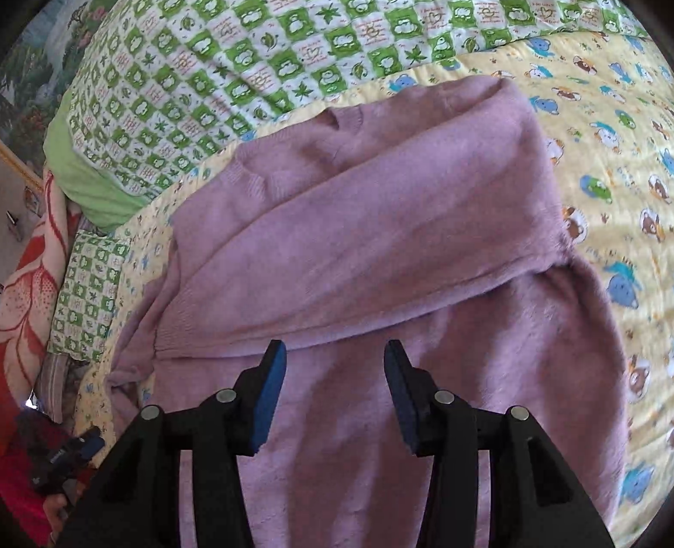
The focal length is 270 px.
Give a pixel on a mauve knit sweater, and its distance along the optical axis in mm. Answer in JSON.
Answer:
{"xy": [380, 253], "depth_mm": 191}

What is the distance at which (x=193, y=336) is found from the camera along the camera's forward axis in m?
0.262

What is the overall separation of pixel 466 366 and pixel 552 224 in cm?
9.9

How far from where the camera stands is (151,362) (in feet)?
0.896

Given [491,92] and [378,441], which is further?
[491,92]

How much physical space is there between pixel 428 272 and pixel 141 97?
46.2cm

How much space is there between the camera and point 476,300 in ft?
0.462

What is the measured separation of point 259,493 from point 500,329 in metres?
0.209

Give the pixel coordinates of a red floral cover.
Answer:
(23,296)

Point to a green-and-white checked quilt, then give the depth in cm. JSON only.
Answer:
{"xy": [272, 59], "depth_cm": 24.8}

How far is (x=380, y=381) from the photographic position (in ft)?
0.506

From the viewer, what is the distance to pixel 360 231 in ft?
0.665

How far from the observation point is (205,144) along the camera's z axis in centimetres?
37.2

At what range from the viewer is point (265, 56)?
0.243 meters

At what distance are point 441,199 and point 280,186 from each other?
166 mm

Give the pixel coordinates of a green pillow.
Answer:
(87,175)

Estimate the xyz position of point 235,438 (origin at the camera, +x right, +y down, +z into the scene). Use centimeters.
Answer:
(-2.9, 4.7, 6.2)

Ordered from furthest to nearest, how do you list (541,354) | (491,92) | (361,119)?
(361,119) → (491,92) → (541,354)

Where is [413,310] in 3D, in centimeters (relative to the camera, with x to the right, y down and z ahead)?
(4.8, 2.3, 15.9)

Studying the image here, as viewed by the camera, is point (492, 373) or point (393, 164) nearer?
point (492, 373)

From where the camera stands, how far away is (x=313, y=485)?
0.141 meters
